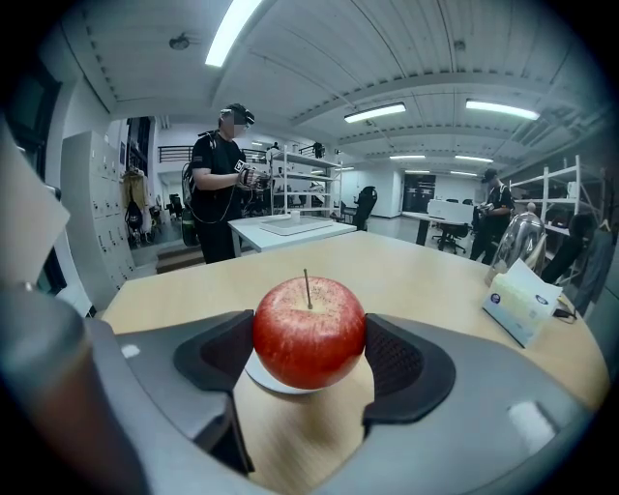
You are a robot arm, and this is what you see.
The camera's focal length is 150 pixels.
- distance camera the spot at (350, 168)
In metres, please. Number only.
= 5.44
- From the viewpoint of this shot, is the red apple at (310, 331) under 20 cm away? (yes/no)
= yes
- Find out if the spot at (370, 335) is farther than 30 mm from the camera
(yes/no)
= yes
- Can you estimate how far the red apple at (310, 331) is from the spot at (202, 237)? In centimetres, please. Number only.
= 120
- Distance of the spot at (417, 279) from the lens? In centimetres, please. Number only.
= 30
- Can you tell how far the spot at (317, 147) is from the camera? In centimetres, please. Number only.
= 669
